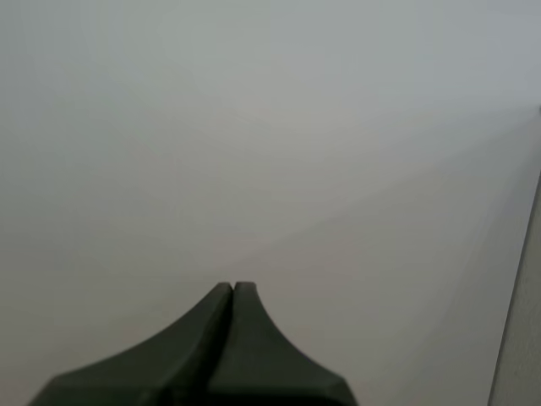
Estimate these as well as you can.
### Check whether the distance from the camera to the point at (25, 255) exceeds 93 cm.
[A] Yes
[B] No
B

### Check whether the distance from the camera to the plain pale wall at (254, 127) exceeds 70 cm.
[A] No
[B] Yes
A

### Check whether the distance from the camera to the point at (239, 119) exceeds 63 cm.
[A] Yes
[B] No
B

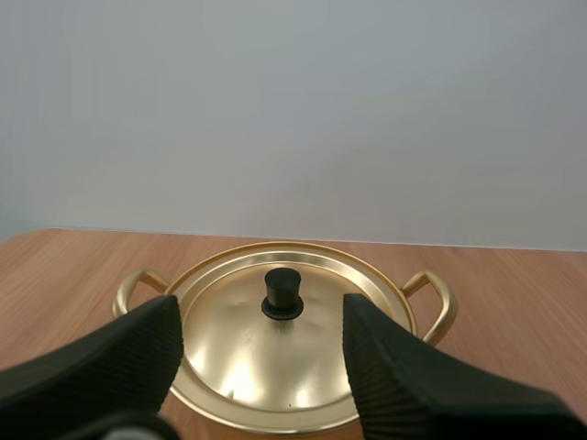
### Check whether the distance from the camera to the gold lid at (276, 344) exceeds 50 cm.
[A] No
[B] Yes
A

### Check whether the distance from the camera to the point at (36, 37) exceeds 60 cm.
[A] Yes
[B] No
B

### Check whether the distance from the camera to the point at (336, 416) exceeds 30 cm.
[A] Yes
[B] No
B

